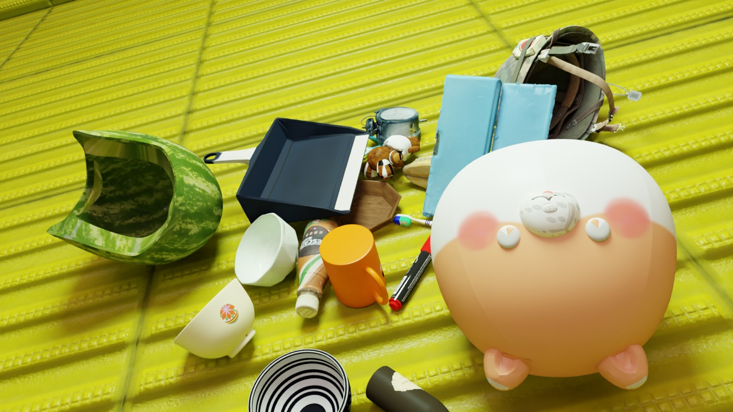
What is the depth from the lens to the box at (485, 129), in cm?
82.0
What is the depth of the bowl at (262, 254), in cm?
82.5
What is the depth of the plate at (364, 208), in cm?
89.8
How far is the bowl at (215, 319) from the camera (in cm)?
73.3
